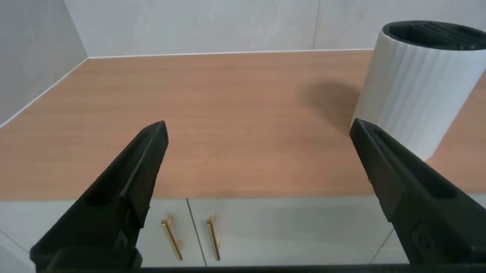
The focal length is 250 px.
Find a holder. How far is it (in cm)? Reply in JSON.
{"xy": [419, 86], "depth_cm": 34.1}
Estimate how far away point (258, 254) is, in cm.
56.4
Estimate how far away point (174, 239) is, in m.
0.46
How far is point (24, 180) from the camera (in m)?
0.41
